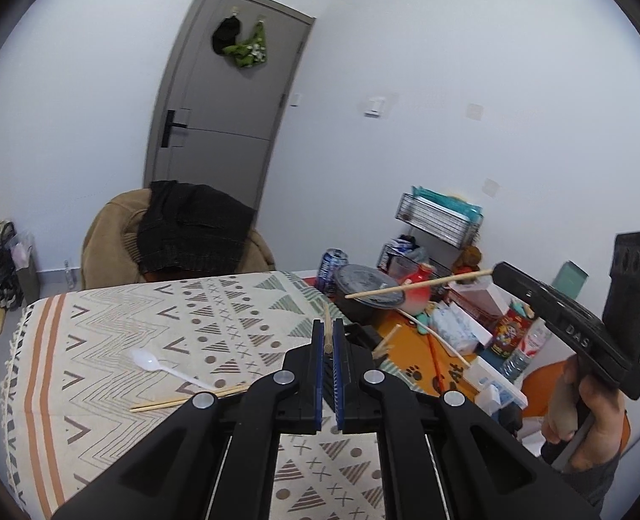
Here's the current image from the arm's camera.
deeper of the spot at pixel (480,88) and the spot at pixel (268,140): spot at pixel (268,140)
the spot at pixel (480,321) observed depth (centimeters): 66.8
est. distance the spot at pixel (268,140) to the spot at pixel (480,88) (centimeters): 143.4
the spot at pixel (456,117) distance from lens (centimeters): 77.9
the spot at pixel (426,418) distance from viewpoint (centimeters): 6.0
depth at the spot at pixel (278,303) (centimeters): 56.3
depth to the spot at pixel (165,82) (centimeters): 104.7
